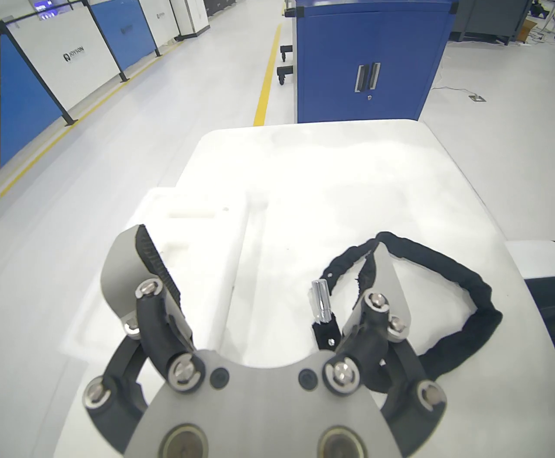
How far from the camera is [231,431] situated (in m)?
0.048

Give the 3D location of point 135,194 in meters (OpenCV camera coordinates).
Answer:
(-0.908, -0.266, 1.423)

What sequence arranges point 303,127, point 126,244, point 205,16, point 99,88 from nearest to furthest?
point 126,244, point 303,127, point 99,88, point 205,16

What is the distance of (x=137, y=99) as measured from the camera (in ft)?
8.677

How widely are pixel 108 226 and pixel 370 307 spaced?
1.579 m

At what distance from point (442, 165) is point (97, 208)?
1812 mm

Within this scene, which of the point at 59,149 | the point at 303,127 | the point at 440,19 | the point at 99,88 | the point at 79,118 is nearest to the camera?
the point at 303,127

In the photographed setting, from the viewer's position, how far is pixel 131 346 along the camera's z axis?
0.256 feet

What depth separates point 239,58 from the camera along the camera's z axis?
3.087m

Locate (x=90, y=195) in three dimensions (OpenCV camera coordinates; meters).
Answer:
(-1.313, -0.276, 1.497)

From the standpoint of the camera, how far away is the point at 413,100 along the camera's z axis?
0.946m

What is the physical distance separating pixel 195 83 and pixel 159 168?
1.856 metres

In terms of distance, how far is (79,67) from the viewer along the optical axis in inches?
98.96

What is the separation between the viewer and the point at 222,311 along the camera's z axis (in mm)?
267

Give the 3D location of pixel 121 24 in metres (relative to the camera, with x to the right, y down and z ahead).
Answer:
(-2.341, -3.391, 3.022)

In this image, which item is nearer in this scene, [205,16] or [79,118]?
[79,118]

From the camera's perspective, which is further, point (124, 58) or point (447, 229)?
point (124, 58)

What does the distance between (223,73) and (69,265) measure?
9.557 feet

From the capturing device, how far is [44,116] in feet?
7.182

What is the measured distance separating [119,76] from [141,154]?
2.755 m

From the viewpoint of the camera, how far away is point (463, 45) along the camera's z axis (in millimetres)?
2684

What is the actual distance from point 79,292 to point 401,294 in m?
1.397

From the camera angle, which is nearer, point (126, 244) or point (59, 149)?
point (126, 244)
